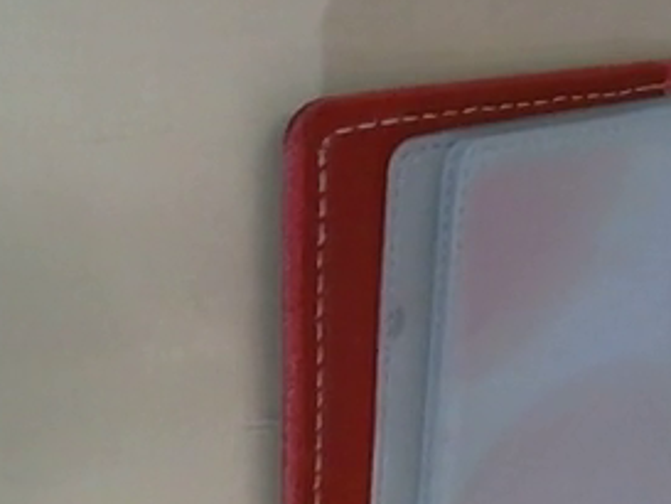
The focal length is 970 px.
Comparing the card holder at pixel [603, 374] and pixel [72, 45], the smaller distance from the camera belongs to pixel [72, 45].
The depth of pixel [514, 399] is 131mm.
Along the camera's viewing axis, pixel [532, 200] is 121mm out.
The range from the camera to pixel [261, 490] is 124mm.
Pixel [205, 446] appears at a camera distance of 116mm.
